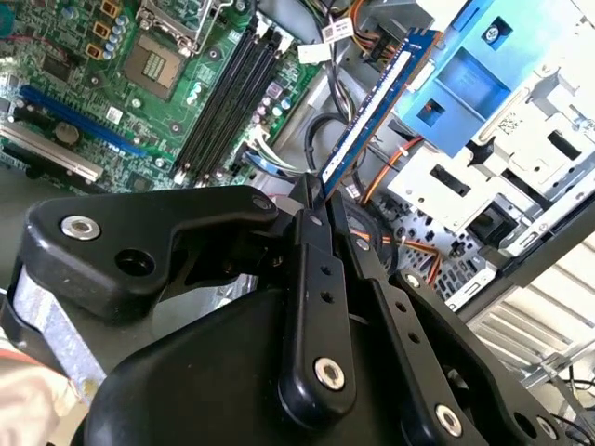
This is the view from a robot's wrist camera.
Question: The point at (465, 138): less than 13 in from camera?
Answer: Yes.

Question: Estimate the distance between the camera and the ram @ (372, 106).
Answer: Roughly 5.1 in.

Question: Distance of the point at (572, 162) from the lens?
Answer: Roughly 8.4 in.

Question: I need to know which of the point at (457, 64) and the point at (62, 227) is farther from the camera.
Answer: The point at (457, 64).

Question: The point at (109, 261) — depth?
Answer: Roughly 2.7 in.

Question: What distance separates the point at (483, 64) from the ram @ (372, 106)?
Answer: Roughly 3.3 in.

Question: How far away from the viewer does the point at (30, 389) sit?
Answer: Roughly 24.1 in.

